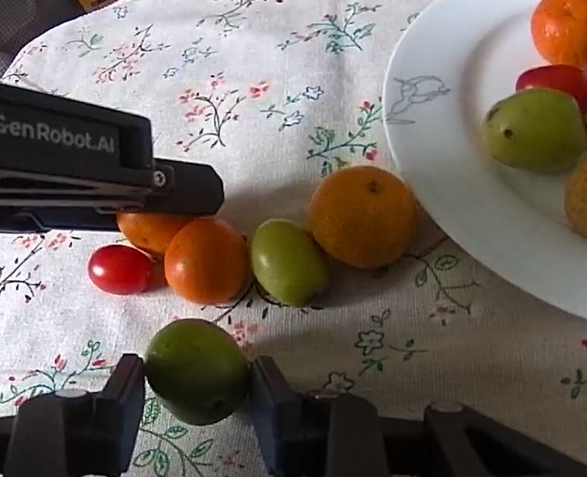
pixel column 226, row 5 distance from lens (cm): 33.6
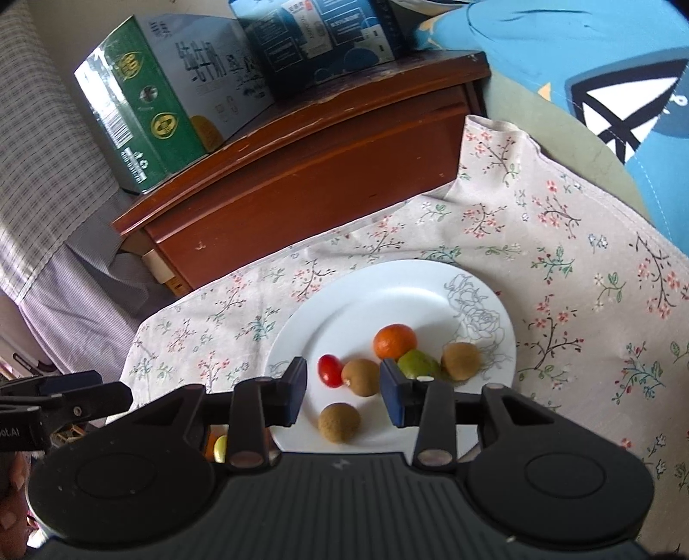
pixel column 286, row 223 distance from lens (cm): 38.6
